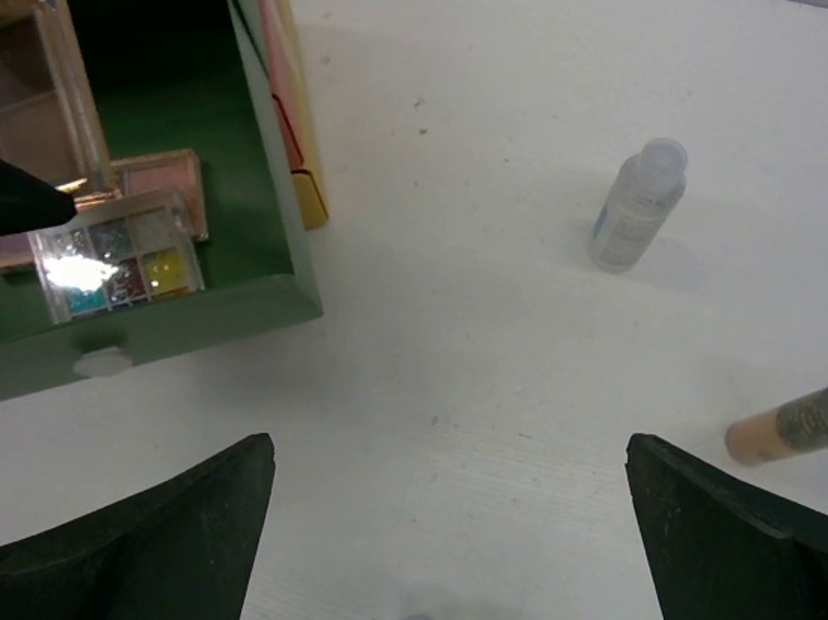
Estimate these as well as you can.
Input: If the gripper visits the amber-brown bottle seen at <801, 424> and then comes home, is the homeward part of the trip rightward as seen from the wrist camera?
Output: No
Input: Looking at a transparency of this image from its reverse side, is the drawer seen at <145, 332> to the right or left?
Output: Right
